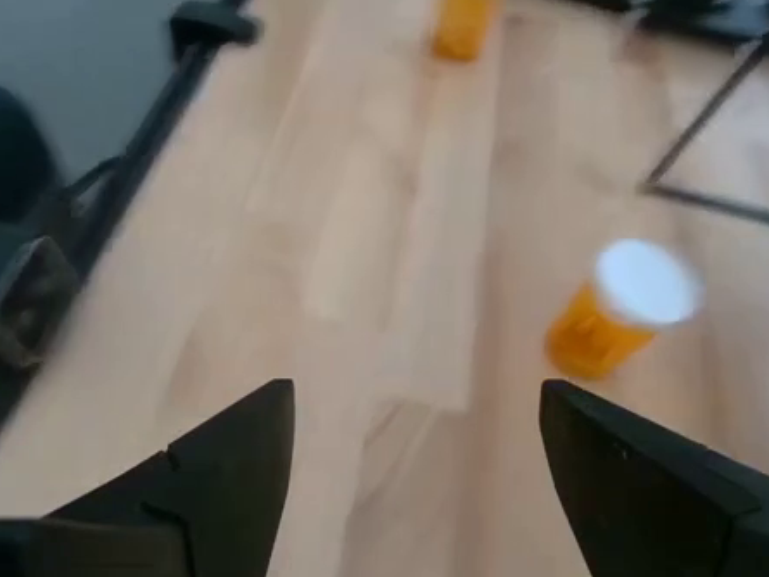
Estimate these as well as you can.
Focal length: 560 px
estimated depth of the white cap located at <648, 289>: 23.9cm
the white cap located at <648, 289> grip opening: 4.5cm
